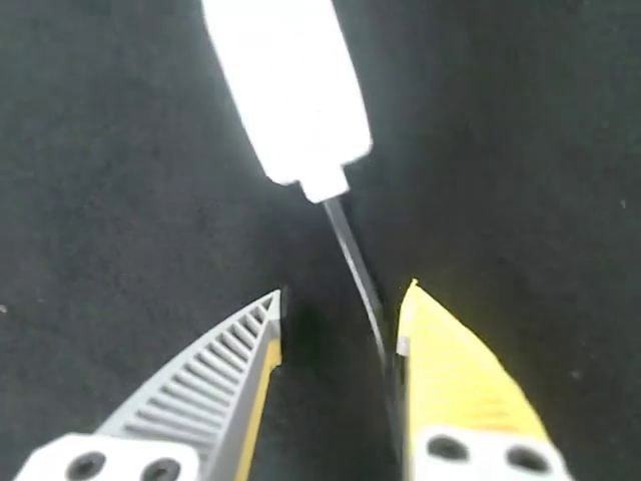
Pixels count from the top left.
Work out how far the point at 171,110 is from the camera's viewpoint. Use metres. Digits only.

0.133

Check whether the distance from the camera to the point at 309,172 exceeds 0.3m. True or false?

False

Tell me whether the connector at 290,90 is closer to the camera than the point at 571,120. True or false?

True

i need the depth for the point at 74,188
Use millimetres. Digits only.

129

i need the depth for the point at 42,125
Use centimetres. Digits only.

12.8

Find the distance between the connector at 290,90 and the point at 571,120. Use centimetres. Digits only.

9.5

